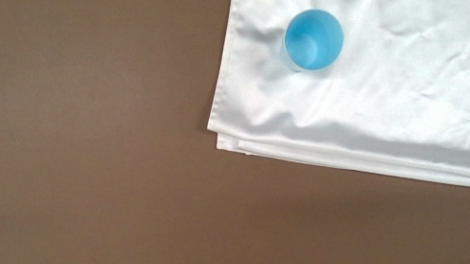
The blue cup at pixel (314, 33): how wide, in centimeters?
approximately 8.1 centimeters

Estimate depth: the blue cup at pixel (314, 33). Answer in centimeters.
approximately 52.4 centimeters

